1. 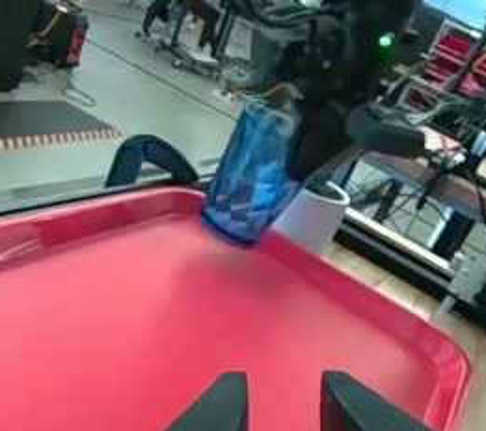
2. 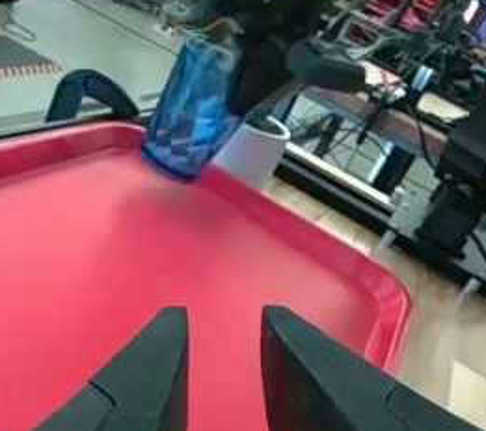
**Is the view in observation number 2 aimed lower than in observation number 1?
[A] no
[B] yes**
B

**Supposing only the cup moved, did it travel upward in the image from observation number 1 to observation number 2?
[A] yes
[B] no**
A

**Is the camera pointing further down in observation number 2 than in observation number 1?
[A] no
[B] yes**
B

